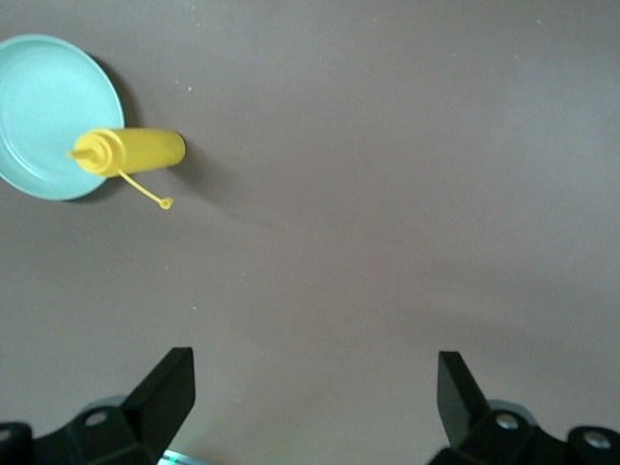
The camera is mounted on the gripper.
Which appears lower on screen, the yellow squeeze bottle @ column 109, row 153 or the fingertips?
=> the fingertips
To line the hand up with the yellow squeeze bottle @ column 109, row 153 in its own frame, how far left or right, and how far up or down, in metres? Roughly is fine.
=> left: 0.21 and up: 0.08
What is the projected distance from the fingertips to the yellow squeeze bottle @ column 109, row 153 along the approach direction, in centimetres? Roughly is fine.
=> 24
